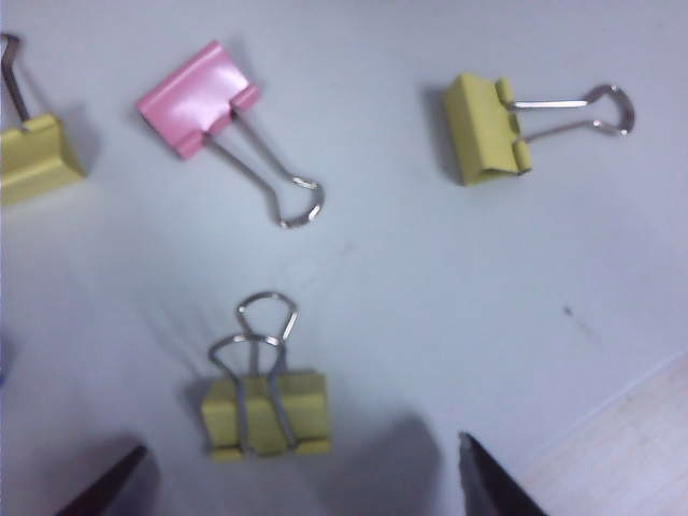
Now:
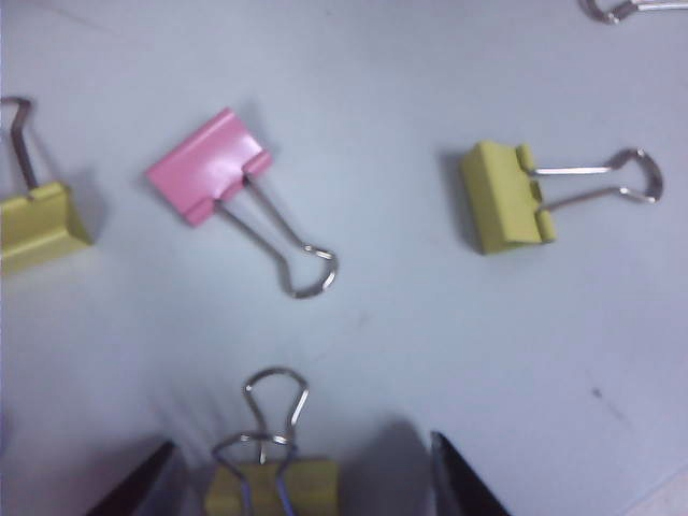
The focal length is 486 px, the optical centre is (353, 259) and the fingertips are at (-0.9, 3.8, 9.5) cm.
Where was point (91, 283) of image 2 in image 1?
[87, 212]
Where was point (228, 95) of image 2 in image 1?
[215, 32]
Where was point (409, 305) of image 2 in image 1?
[392, 234]
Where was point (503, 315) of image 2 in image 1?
[481, 241]
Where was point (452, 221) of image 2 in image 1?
[433, 155]
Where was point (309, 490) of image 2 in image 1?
[298, 395]
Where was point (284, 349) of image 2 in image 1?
[273, 275]
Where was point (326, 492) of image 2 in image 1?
[315, 398]
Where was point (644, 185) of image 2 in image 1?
[617, 118]
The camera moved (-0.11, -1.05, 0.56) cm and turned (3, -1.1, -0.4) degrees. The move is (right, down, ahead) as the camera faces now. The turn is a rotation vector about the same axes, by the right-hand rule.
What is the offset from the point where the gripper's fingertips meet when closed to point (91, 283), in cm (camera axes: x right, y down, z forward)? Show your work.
In image 1: (87, 212)
Lens distortion: small
Corrected for the turn = (87, 212) rotated by (-3, 1.1, 0.4) degrees = (100, 236)
Parallax in y = 236 − 283 = -47 px
Pixels from centre = 236 − 259 = -23 px
Depth = (focal length × move down − pixels from centre × move ahead) ÷ parallax = (486 × (-1.05) − (-23) × 0.56) ÷ (-47) = (-510.3 − (-12.88)) ÷ (-47) = -497.42 ÷ (-47) = 10.6 cm
Right of the camera = (x − centre x) × depth ÷ focal length = (91 − 353) × 10.6 ÷ 486 = -5.7 cm
Down from the camera = (y − centre y) × depth ÷ focal length = (283 − 259) × 10.6 ÷ 486 = 0.5 cm
Offset = (right, down, depth) − fingertips = (-5.7, 0.5, 10.6) − (-0.9, 3.8, 9.5) = (-4.8, -3.3, 1.1) cm
If I closed now, would that point be between the fingertips? no
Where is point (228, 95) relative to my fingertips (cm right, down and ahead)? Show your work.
In image 1: (215, 32)
Lens distortion: small
Corrected for the turn = (215, 32) rotated by (-3, 1.1, 0.4) degrees = (229, 62)
Parallax in y = 62 − 95 = -33 px
Pixels from centre = 62 − 259 = -197 px
Depth = (focal length × move down − pixels from centre × move ahead) ÷ parallax = (486 × (-1.05) − (-197) × 0.56) ÷ (-33) = (-510.3 − (-110.32)) ÷ (-33) = -399.98 ÷ (-33) = 12.1 cm
Right of the camera = (x − centre x) × depth ÷ focal length = (228 − 353) × 12.1 ÷ 486 = -3.1 cm
Down from the camera = (y − centre y) × depth ÷ focal length = (95 − 259) × 12.1 ÷ 486 = -4.1 cm
Offset = (right, down, depth) − fingertips = (-3.1, -4.1, 12.1) − (-0.9, 3.8, 9.5) = (-2.2, -7.9, 2.6) cm
If I closed now, would that point be between the fingertips? no
